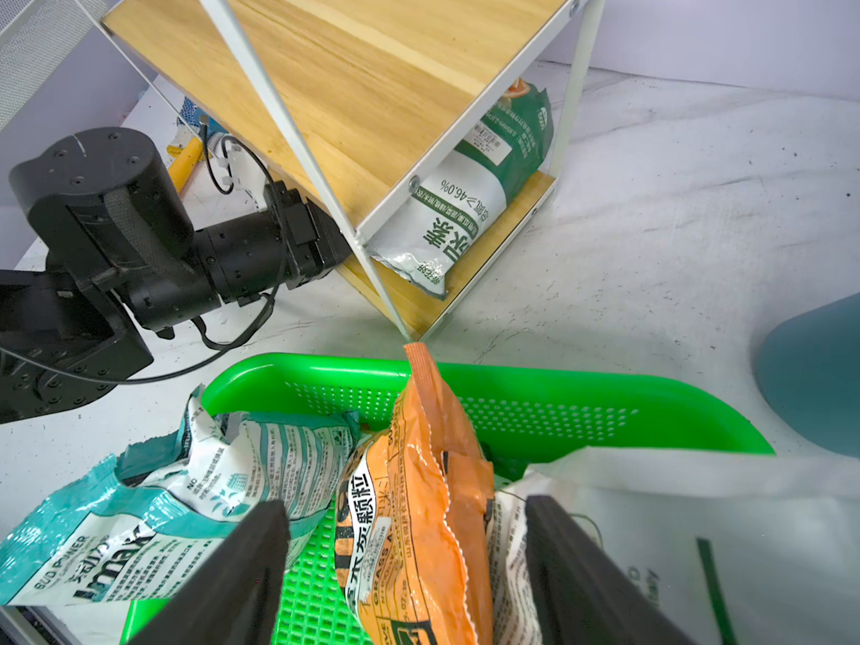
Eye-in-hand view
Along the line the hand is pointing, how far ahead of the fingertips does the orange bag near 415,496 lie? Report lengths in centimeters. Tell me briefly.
I'd say 5.7 cm.

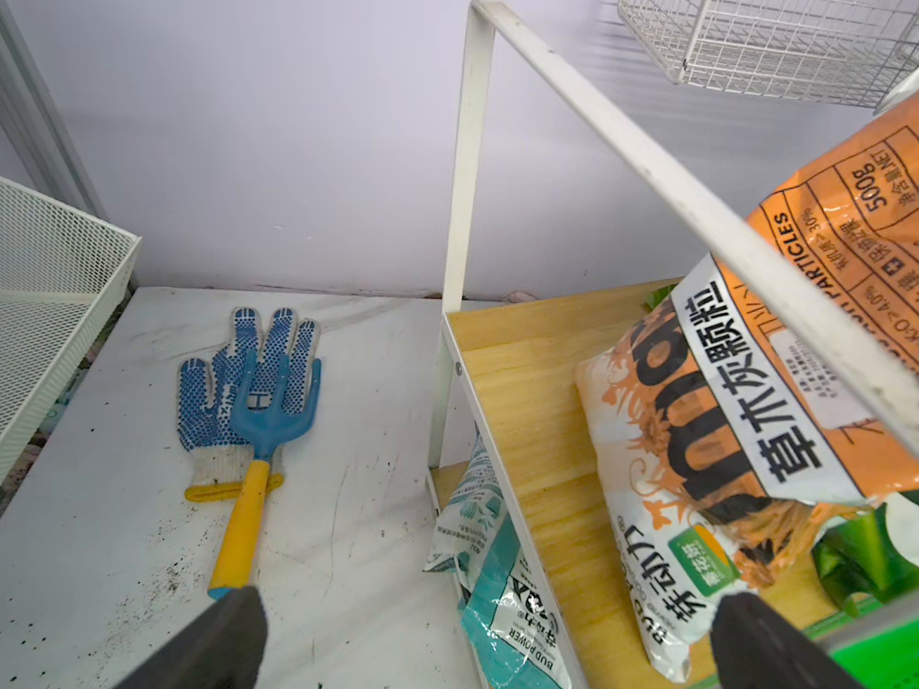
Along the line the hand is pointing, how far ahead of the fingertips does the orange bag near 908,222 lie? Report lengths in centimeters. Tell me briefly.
I'd say 9.2 cm.

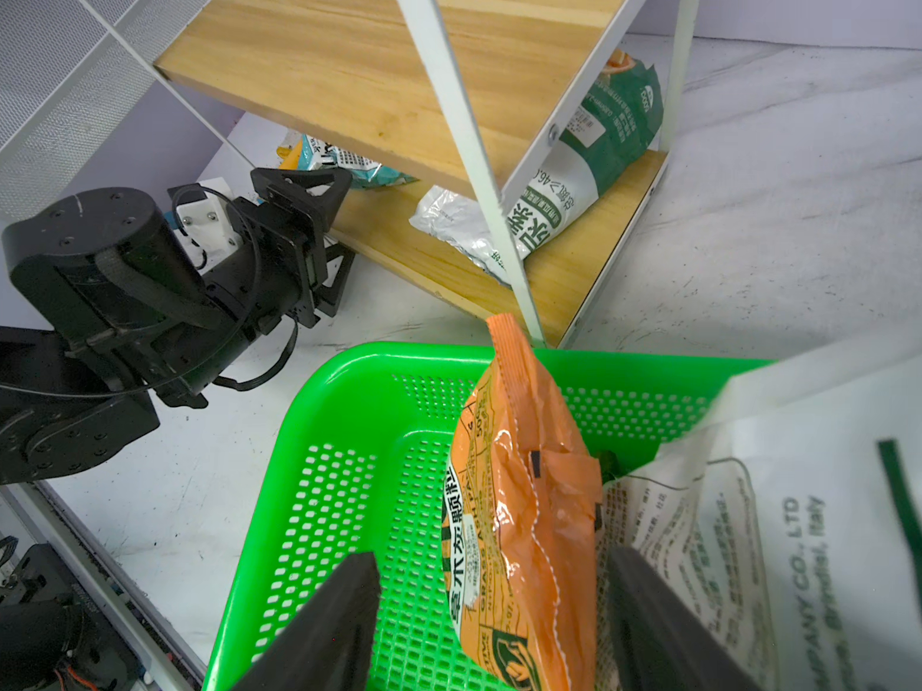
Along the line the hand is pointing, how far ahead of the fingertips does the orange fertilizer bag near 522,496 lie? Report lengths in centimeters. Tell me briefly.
I'd say 5.4 cm.

